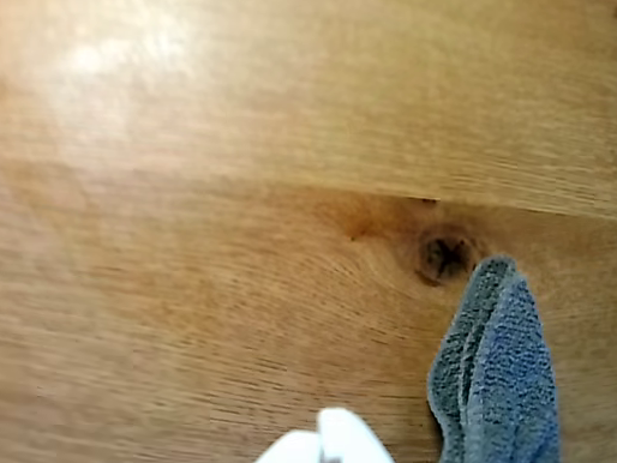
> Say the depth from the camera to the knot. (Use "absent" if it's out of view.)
14.1cm
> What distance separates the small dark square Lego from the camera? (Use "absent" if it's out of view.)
absent
